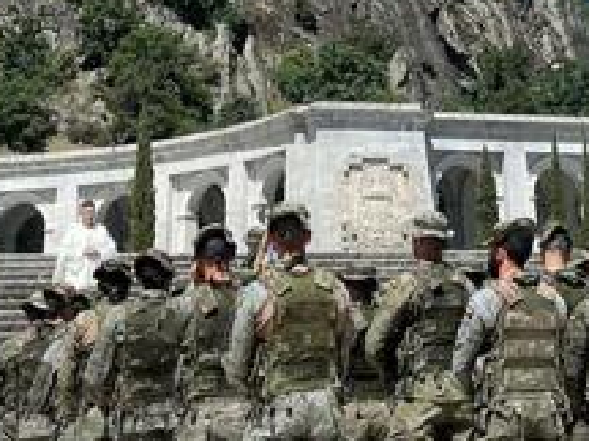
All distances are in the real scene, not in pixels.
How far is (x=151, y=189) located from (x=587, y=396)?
25788mm

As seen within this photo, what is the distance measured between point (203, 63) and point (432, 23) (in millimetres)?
18478

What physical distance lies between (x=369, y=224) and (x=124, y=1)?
36.9 m

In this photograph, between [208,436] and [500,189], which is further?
[500,189]

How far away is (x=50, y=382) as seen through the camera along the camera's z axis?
27.1 feet

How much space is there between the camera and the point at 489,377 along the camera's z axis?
6.82 metres

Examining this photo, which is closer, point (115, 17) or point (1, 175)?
point (1, 175)

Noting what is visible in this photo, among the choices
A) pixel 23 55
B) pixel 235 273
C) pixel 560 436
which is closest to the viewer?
pixel 560 436

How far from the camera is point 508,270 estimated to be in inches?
271

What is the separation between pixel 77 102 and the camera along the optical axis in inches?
2235

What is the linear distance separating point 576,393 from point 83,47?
181 ft

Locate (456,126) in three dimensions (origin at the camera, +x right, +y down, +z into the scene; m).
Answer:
(4.71, -2.73, 34.57)

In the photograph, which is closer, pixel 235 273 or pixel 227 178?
pixel 235 273

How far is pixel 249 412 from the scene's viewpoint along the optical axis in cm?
662

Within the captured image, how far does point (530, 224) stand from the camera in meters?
6.77

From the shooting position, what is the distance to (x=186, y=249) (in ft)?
115

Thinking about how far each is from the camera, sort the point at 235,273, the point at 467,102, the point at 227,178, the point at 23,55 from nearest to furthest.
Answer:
the point at 235,273, the point at 227,178, the point at 23,55, the point at 467,102

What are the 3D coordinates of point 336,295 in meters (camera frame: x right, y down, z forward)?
(0.23, 0.39, 6.48)

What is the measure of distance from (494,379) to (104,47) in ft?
182

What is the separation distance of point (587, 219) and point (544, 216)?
3203mm

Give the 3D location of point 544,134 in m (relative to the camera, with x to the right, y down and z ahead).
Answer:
(7.54, -2.58, 35.84)

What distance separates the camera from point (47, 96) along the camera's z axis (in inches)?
2213

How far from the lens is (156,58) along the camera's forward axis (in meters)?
57.8
